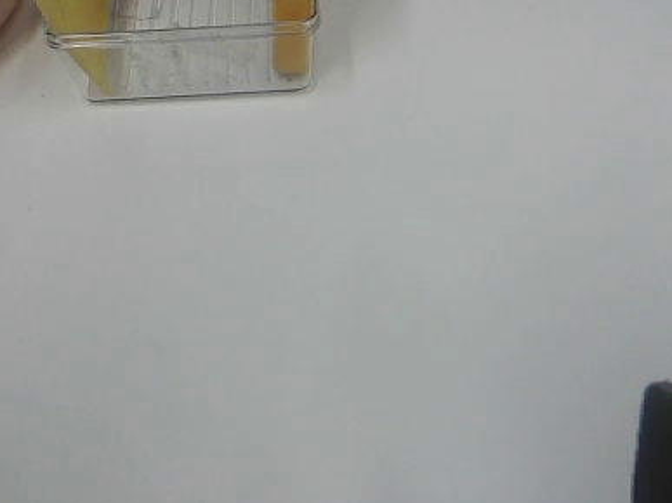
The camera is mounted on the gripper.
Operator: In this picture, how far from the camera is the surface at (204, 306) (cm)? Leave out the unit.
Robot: 37.7
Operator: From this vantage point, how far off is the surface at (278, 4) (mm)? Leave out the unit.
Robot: 404
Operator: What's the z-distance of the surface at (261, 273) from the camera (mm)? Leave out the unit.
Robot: 385
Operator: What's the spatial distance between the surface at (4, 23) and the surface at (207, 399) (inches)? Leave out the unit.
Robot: 10.3
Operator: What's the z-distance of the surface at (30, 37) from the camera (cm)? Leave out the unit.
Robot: 47.2
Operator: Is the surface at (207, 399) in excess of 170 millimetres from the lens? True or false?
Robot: true
